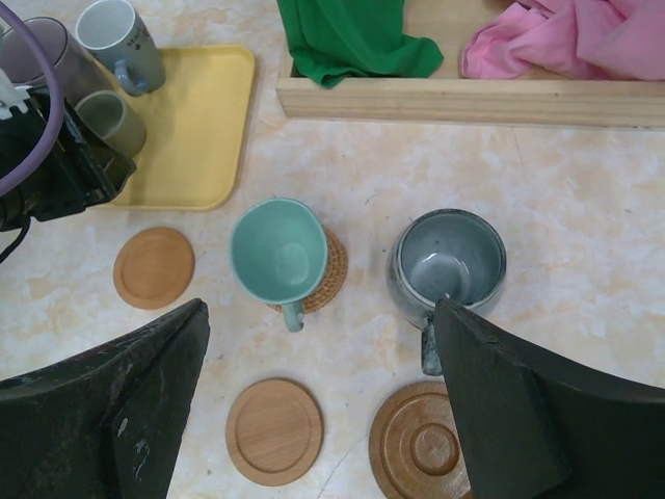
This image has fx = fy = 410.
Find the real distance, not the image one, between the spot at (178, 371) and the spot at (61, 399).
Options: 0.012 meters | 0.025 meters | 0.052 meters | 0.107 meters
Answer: 0.052 meters
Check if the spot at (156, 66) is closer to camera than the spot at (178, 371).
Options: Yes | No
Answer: No
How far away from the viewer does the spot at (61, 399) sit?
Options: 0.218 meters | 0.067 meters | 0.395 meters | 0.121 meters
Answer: 0.067 meters
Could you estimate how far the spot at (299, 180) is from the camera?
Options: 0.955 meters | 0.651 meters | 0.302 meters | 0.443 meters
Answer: 0.443 meters
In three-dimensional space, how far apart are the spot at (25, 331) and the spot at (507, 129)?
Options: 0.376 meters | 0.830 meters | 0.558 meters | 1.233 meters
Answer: 0.558 meters
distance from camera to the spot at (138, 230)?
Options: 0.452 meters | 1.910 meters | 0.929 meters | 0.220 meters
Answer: 0.452 meters
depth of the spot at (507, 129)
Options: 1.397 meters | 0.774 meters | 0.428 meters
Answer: 0.428 meters
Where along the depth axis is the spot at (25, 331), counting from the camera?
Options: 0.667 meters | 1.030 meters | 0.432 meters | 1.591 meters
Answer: 0.432 meters
